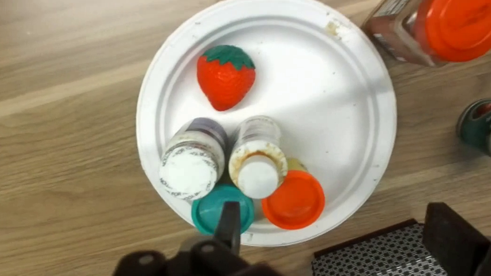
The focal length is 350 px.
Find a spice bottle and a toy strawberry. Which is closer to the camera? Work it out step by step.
Spice bottle: pixel (257, 160), depth ≈ 22.1 cm
Toy strawberry: pixel (226, 66), depth ≈ 24.8 cm
Compare the depths: 22.1 < 24.8
Closer: spice bottle
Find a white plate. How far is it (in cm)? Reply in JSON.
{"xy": [322, 88], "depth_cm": 29.5}
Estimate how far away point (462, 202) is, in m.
0.342
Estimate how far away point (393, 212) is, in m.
0.345
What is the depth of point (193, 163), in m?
0.229
